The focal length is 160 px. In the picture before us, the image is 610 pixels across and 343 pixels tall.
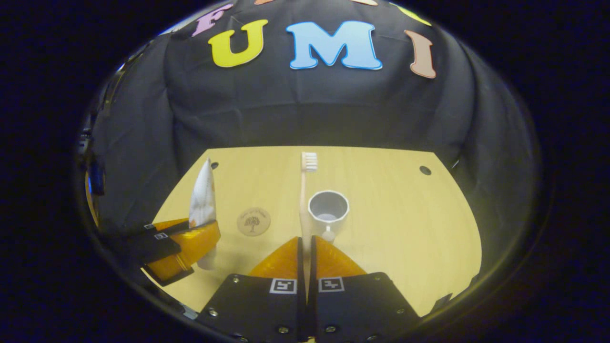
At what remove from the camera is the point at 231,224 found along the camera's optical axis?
337mm

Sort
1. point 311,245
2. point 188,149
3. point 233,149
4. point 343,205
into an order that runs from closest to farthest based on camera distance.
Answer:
point 311,245 < point 343,205 < point 233,149 < point 188,149

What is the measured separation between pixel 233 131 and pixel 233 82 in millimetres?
280

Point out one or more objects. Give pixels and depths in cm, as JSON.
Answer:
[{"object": "desktop", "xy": [405, 215], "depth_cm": 31.8}]

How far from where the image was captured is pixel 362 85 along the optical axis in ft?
1.440

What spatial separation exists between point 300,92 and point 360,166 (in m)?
0.389

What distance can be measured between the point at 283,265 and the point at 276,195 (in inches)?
12.78

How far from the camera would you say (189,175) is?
490mm

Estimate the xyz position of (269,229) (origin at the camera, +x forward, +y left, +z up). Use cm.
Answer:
(32.8, 8.5, -14.3)

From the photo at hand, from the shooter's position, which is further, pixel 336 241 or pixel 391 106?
pixel 391 106

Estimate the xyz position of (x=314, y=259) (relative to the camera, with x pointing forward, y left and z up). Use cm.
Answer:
(10.1, -0.6, -7.3)

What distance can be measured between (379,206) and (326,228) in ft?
0.613

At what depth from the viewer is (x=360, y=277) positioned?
6.6 centimetres

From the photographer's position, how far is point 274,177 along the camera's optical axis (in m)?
0.464

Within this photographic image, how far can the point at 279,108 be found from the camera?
56.6 cm

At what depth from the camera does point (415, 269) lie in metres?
0.201

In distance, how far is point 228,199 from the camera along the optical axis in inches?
15.68

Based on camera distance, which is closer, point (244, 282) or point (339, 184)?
point (244, 282)
